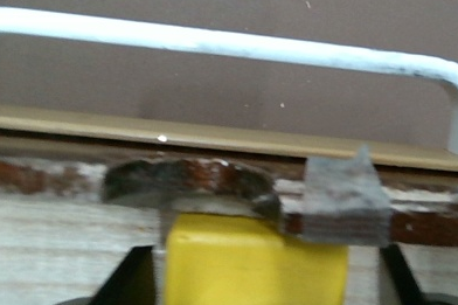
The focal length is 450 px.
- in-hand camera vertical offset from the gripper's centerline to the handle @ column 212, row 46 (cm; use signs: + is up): +7.7
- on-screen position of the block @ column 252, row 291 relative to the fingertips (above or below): below
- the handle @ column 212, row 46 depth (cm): 13.2
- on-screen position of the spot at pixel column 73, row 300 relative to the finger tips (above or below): below
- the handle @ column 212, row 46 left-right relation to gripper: left
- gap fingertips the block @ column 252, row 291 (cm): 4.3
